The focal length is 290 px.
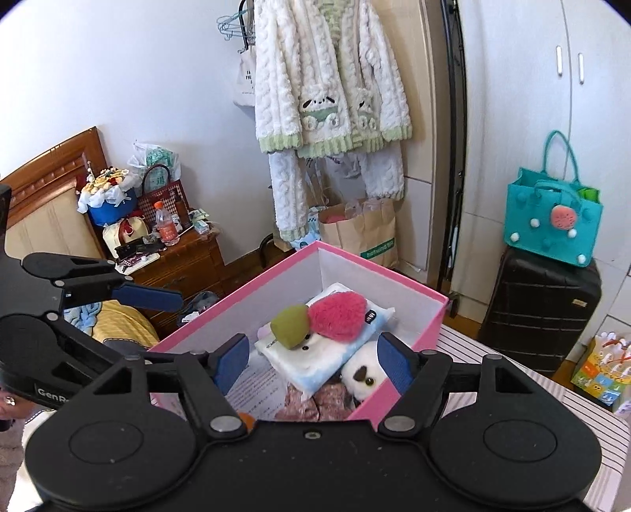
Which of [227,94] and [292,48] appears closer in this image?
[292,48]

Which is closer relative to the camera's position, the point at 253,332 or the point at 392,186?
the point at 253,332

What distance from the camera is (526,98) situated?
57.7cm

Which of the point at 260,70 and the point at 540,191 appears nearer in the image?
the point at 540,191

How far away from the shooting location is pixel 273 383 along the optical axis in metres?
0.36

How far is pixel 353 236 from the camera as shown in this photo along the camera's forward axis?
1117mm

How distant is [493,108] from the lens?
2.210 ft

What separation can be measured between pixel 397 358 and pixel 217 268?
1.10m

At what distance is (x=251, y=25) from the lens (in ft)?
3.08

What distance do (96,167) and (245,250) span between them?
0.94 m

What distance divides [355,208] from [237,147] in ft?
2.23

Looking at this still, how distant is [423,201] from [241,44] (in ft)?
3.77

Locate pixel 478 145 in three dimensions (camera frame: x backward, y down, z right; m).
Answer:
(-0.782, -0.421, 0.542)

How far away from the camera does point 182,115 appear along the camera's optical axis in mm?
1102

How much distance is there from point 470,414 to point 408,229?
134.5 centimetres

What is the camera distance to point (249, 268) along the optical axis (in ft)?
5.48

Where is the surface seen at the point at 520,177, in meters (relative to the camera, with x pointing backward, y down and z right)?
(-0.643, -0.275, 0.588)

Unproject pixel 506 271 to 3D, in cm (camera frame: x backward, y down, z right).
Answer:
(-72.2, -0.8, 56.6)

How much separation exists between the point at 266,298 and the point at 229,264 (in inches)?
50.32

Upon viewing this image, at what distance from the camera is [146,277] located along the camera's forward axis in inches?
37.52

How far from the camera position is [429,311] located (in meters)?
0.32

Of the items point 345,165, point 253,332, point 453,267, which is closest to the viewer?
point 253,332

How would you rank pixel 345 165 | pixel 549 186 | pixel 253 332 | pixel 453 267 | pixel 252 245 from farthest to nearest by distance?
1. pixel 252 245
2. pixel 345 165
3. pixel 453 267
4. pixel 549 186
5. pixel 253 332
